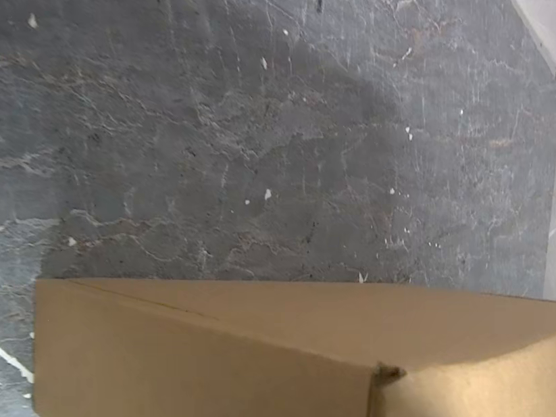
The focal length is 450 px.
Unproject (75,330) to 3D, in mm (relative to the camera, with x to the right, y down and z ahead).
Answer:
(-67, 39, 154)

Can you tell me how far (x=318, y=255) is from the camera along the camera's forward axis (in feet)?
0.968

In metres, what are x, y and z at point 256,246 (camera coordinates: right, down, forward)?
(-0.011, 0.021, 0.257)

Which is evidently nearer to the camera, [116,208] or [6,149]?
[6,149]

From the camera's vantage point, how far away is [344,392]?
0.075m

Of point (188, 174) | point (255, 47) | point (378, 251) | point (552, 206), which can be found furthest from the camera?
point (552, 206)

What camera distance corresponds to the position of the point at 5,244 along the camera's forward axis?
17.5 centimetres

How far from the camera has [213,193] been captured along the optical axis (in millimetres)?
238

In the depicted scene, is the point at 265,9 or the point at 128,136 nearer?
the point at 128,136

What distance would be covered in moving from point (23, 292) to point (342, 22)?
0.790ft

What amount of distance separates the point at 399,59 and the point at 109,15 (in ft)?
0.757

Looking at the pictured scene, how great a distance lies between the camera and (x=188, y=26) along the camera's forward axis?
23.2 centimetres

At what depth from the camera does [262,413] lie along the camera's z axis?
8.8 cm

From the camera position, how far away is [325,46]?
30.0cm

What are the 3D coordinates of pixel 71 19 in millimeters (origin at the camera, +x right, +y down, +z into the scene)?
(-79, -67, 195)

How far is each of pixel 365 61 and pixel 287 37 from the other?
7.7 centimetres

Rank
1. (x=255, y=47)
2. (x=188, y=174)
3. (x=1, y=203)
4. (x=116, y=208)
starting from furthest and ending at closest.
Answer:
(x=255, y=47) > (x=188, y=174) > (x=116, y=208) > (x=1, y=203)

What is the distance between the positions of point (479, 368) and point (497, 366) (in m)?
0.010

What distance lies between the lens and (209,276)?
0.772ft

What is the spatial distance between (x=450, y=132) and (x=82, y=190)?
0.341 meters

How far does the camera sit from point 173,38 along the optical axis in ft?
0.742

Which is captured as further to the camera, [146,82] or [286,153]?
[286,153]

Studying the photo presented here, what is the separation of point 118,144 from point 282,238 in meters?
0.106
